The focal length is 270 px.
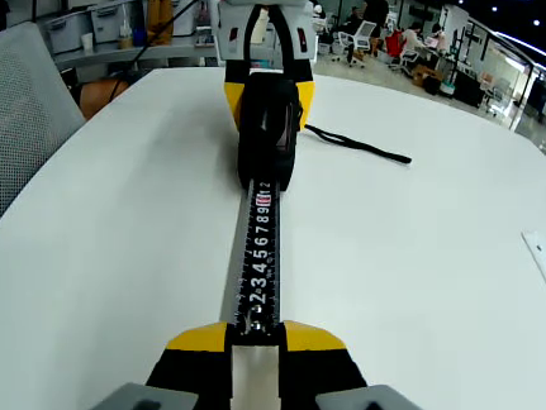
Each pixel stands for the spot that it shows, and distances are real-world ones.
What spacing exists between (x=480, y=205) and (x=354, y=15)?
5.156 m

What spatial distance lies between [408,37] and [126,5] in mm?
4776

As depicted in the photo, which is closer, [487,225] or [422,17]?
[487,225]

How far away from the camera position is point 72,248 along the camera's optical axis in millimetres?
158

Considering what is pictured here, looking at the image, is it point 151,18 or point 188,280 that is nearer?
point 188,280

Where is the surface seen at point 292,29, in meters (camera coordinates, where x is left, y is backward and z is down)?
(-0.020, -0.212, -0.163)

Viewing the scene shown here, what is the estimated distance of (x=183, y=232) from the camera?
0.612ft

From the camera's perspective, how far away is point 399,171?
279mm

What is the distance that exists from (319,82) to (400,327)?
0.468 m

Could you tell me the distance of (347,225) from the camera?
0.686 feet

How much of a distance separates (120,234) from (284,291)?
0.409 ft

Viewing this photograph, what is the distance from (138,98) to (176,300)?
0.352 m

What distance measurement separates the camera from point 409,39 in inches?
146.58

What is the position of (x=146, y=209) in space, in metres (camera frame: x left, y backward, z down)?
(0.101, -0.198, 0.004)

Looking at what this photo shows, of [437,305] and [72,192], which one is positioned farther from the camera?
[72,192]

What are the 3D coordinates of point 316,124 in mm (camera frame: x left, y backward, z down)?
(-57, -338, -105)

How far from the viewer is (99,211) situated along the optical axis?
0.188 metres

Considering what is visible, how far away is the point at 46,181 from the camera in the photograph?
204 millimetres

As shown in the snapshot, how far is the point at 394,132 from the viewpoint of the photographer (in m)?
0.357

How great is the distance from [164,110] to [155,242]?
23.2 centimetres

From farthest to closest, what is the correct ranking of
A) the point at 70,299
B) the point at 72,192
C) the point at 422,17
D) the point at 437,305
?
the point at 422,17
the point at 72,192
the point at 437,305
the point at 70,299

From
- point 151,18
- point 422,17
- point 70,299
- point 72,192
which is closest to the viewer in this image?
point 70,299

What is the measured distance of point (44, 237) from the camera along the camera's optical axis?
0.520 feet
